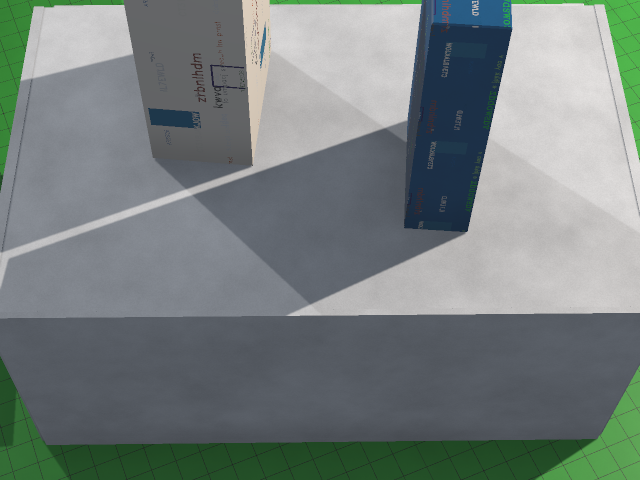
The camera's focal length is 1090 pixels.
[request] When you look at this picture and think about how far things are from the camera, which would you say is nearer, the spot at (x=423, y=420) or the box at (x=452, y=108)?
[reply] the box at (x=452, y=108)
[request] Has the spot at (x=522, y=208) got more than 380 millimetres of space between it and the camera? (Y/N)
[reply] Y
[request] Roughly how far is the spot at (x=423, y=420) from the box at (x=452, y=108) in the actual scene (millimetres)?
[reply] 258 millimetres
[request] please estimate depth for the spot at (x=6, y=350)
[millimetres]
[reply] 637 millimetres
